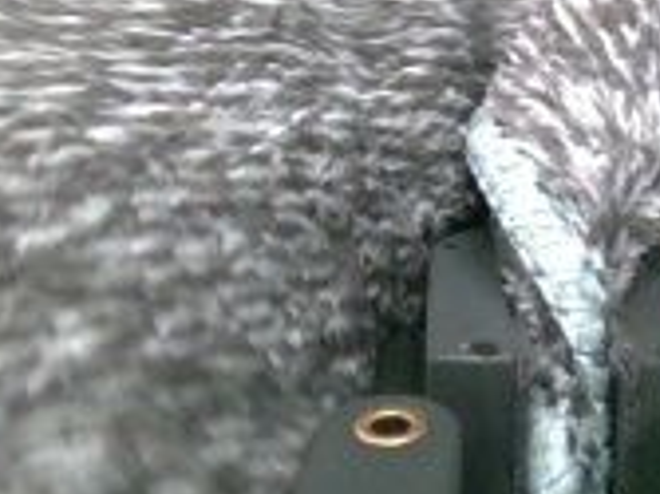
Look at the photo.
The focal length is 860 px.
Input: Using depth, how far is the point at (x=547, y=444) from the point at (x=381, y=96)? In cm, please. A rough figure will do.
Output: 5
Input: How far does the point at (x=5, y=405) lie from the point of view of this shot? In cm, please. A rough figure will do.
Output: 10
Input: depth from camera for the point at (x=547, y=444)
In cm, please. A rough figure will do.
Output: 8
